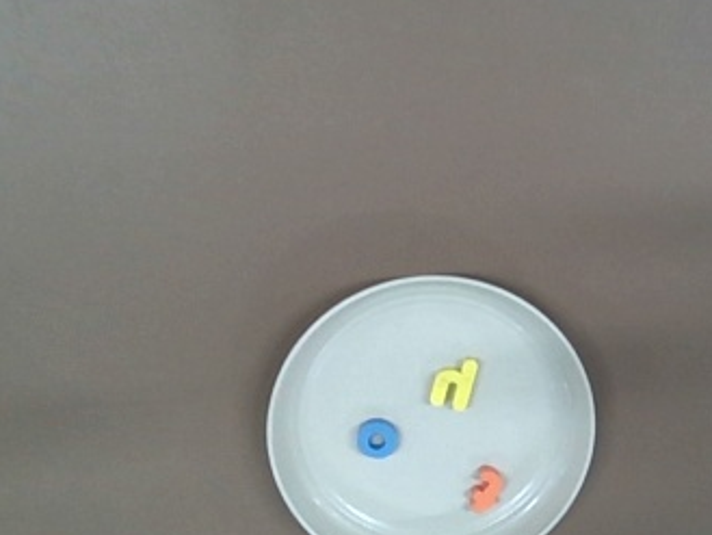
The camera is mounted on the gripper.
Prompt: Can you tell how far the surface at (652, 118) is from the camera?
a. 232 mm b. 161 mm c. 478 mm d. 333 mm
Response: c. 478 mm

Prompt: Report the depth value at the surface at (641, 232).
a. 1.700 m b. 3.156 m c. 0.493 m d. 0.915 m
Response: c. 0.493 m

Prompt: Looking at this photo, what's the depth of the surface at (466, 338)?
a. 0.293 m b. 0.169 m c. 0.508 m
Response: c. 0.508 m

